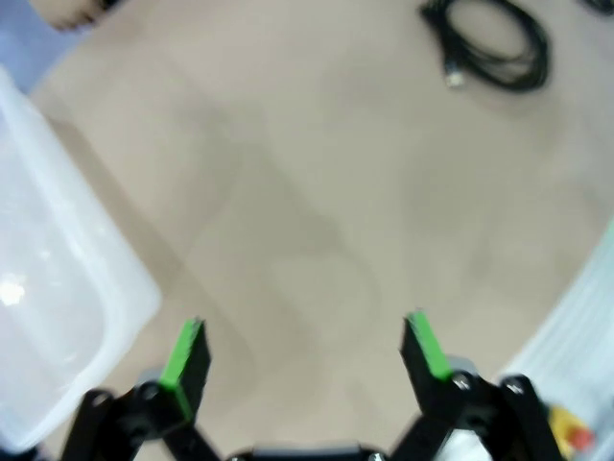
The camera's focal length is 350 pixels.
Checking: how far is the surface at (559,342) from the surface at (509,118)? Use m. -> 0.363m
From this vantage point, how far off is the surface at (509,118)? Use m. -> 0.304m
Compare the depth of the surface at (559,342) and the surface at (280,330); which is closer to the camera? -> The surface at (280,330)
